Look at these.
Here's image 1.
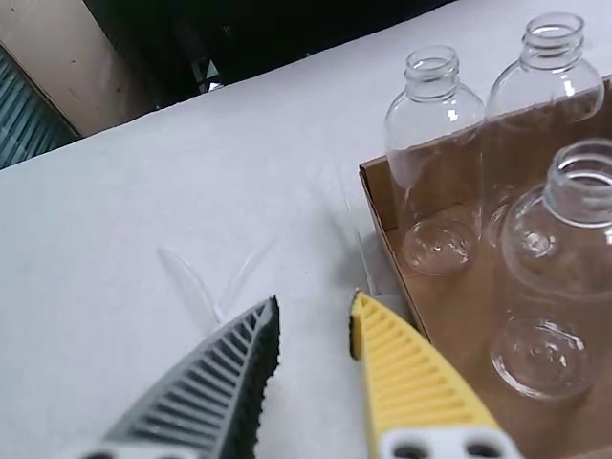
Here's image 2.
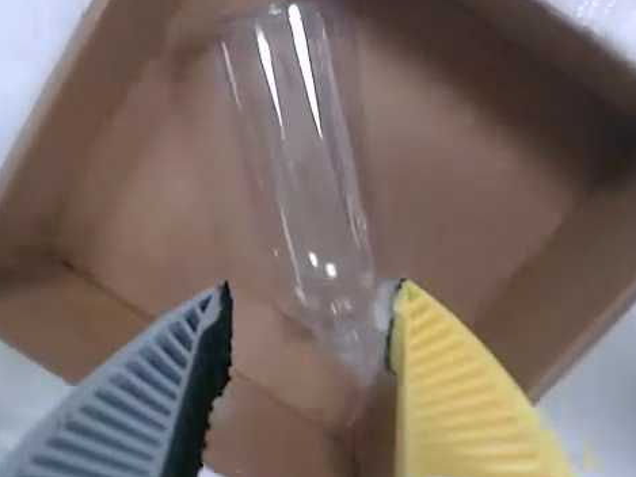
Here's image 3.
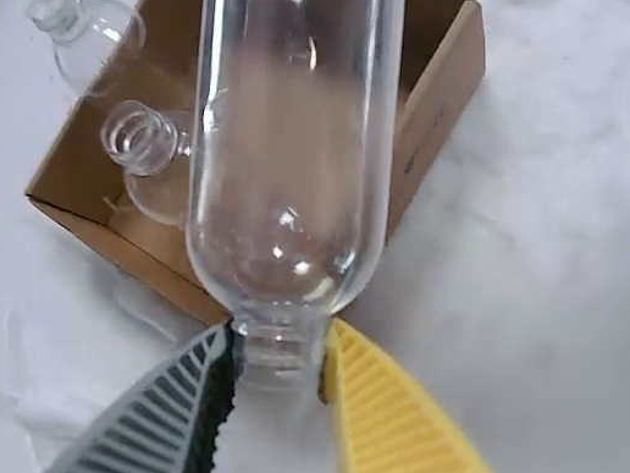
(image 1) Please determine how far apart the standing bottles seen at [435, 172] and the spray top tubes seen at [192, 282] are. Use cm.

16.6 centimetres.

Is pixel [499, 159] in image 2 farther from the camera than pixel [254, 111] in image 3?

Yes.

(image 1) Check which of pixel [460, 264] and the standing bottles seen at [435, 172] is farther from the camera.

Pixel [460, 264].

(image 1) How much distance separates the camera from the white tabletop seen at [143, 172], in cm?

37.1 centimetres.

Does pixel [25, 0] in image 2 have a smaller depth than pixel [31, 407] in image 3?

Yes.

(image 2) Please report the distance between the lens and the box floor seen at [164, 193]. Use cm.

20.6 centimetres.

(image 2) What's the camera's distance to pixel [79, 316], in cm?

19.7 centimetres.

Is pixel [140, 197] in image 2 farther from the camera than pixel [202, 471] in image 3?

Yes.

